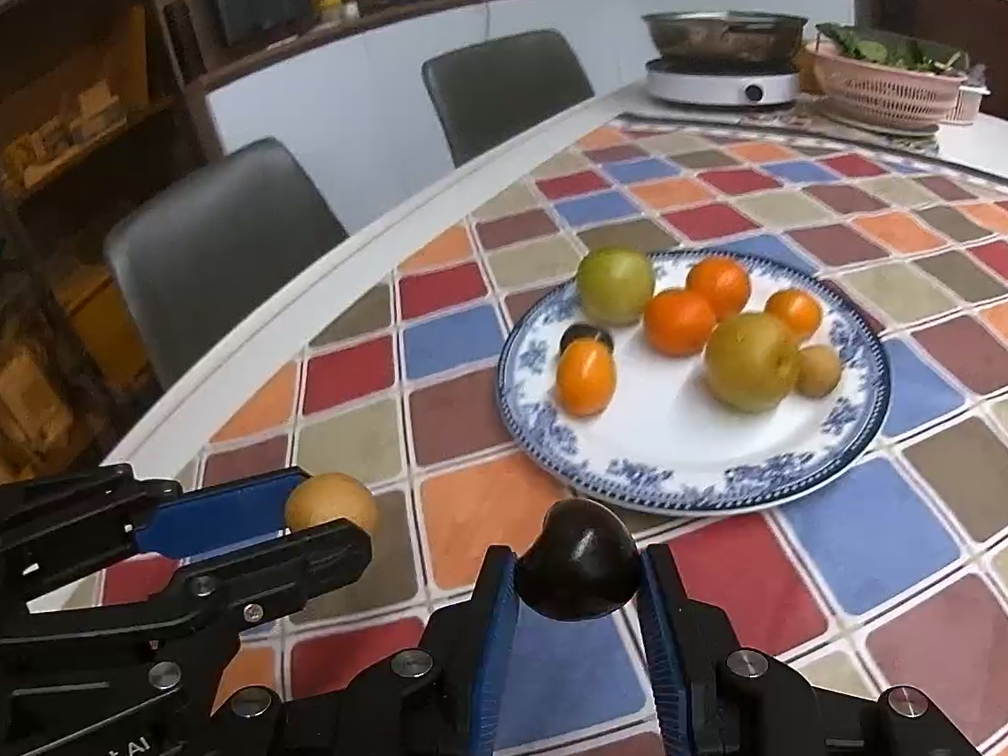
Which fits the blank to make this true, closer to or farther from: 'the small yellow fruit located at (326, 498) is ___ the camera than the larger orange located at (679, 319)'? closer to
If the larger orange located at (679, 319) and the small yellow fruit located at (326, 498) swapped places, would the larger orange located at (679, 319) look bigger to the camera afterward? yes
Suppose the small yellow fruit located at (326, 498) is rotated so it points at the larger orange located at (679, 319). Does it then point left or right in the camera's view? right
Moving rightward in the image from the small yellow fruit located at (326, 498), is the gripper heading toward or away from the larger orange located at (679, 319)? toward
